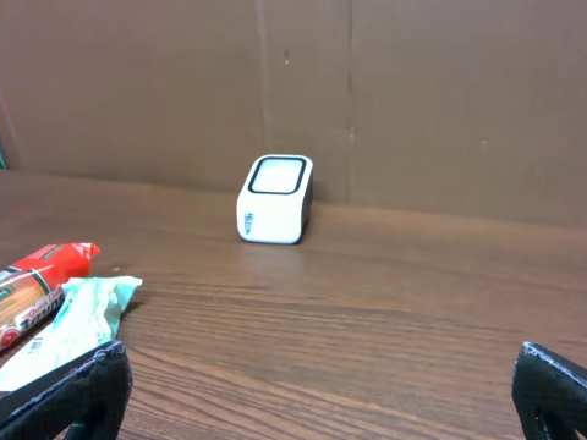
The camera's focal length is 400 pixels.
<question>Estimate how far from the lens the brown cardboard wall at 482,98 is.</question>
<answer>The brown cardboard wall at 482,98 lies at roughly 20.2 inches from the camera.</answer>
<question>Estimate how far from the lens the scanner at 275,198 is.</question>
<answer>The scanner at 275,198 lies at roughly 20.6 inches from the camera.</answer>
<question>Estimate how far from the lens the surface at 31,182 is.</question>
<answer>The surface at 31,182 lies at roughly 32.9 inches from the camera.</answer>
<question>Estimate how far from the lens the surface at 438,241 is.</question>
<answer>The surface at 438,241 lies at roughly 20.5 inches from the camera.</answer>
<question>Estimate how far from the lens the surface at 564,342 is.</question>
<answer>The surface at 564,342 lies at roughly 13.4 inches from the camera.</answer>
